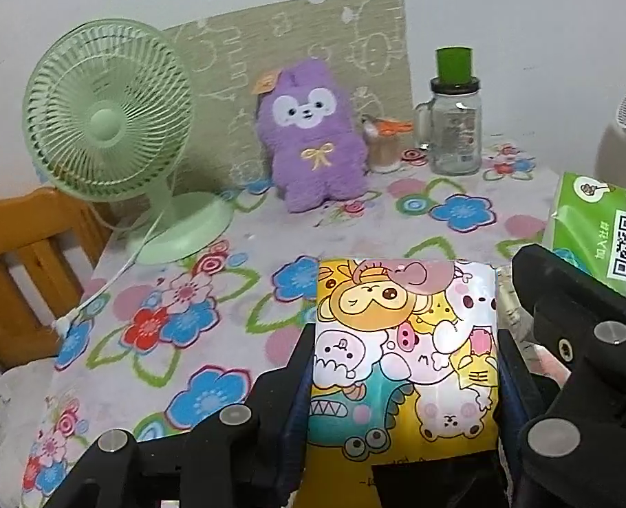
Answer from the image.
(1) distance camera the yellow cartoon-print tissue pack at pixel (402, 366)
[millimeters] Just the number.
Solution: 98
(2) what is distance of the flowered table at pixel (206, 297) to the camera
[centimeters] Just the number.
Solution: 48
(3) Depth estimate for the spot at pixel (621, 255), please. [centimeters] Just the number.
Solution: 10
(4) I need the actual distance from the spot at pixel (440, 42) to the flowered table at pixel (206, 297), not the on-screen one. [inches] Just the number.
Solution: 21
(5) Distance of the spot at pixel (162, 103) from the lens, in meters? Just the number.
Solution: 0.43
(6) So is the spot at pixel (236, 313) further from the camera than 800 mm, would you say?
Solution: No.
